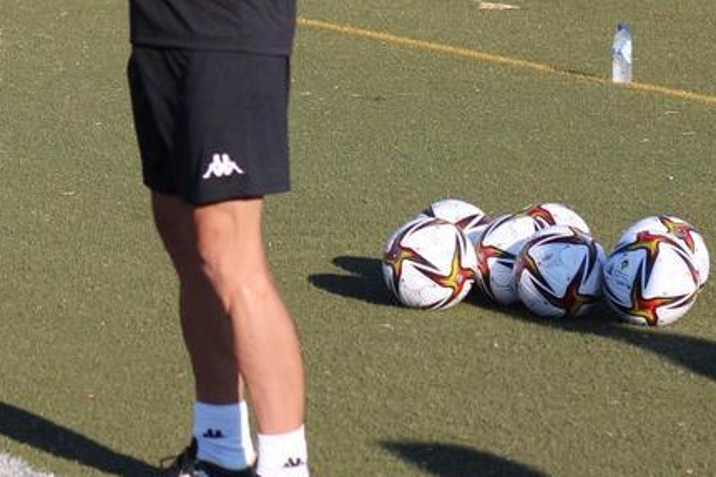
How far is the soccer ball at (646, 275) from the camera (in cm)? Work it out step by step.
Opposite edges: (602, 280), (703, 280)
True size ~ 24.5 cm
Size in the image = 703 - 602 = 101 px
Focal length ~ 2790 px
Depth = focal length * true size / size in the image = 2790 * 24.5 / 101 = 676.8 cm
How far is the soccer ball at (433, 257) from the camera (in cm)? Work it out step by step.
Opposite edges: (427, 215), (427, 310)
True size ~ 23.8 cm
Size in the image = 310 - 215 = 95 px
Depth = focal length * true size / size in the image = 2790 * 23.8 / 95 = 699.0 cm
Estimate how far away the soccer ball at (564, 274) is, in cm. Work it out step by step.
Opposite edges: (513, 276), (602, 276)
True size ~ 22.1 cm
Size in the image = 602 - 513 = 89 px
Depth = focal length * true size / size in the image = 2790 * 22.1 / 89 = 692.8 cm
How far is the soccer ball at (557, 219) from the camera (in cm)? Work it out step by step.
Opposite edges: (524, 213), (589, 223)
True size ~ 16.7 cm
Size in the image = sqrt((589 - 524)**2 + (223 - 213)**2) = 66 px
Depth = focal length * true size / size in the image = 2790 * 16.7 / 66 = 706.0 cm
